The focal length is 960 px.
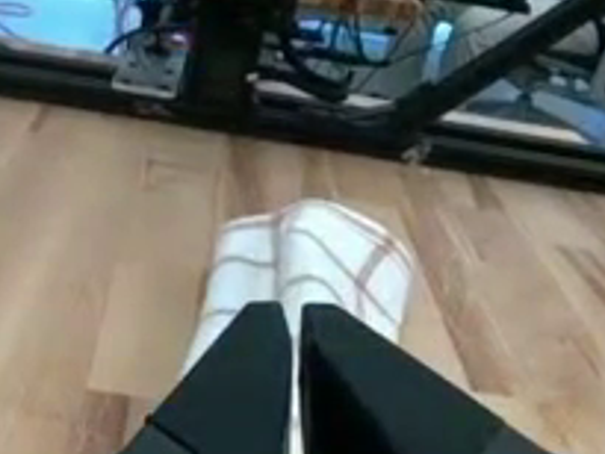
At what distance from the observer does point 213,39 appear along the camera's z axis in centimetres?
75.5

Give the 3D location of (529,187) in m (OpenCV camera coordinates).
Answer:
(0.184, -0.033, 0.802)

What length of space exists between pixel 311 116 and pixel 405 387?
0.715 m

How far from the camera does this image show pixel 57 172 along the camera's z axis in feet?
2.092

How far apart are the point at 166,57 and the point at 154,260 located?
12.59 inches

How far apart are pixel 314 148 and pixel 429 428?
0.718 metres

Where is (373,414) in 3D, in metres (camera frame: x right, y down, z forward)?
(0.006, 0.015, 0.079)

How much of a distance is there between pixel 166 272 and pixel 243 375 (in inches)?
17.87

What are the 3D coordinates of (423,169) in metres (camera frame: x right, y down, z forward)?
(0.097, -0.048, 0.792)

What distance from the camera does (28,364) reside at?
1.383 feet

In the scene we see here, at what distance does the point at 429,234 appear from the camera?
2.179 feet

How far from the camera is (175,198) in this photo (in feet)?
2.095

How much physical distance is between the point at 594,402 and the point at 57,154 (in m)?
0.388

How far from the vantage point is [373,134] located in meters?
0.800

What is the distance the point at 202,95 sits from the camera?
0.772m

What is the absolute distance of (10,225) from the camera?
21.64 inches

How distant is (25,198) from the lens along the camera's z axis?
0.590 meters
